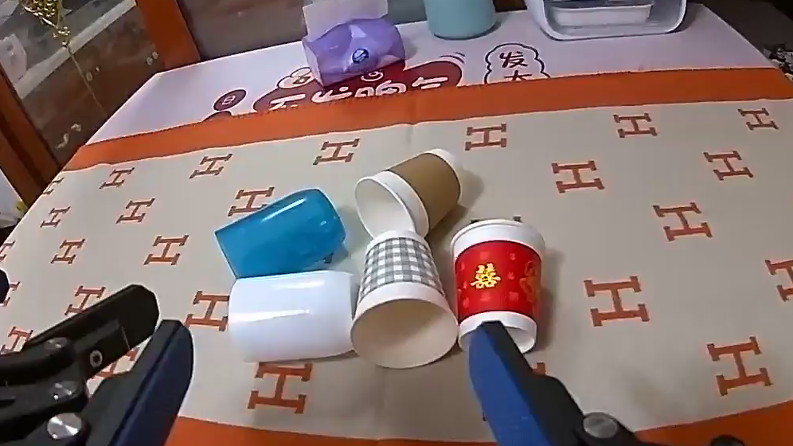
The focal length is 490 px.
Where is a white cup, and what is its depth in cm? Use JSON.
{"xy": [294, 312], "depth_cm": 33.5}
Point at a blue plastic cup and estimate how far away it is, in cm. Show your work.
Pixel: (283, 240)
Opposite edges: (228, 265), (338, 216)
Size in the image = √((338 - 228)² + (265 - 216)²) = 120 px
Actual size ≈ 10.1 cm
Depth = focal length × actual size / size in the image = 490 × 10.1 / 120 = 41.2 cm
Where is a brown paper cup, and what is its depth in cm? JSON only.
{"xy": [409, 187], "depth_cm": 38.4}
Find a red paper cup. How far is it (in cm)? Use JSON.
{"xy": [497, 284], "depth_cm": 29.5}
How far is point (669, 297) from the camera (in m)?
0.298
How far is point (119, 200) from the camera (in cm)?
62.2
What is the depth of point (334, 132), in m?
0.597
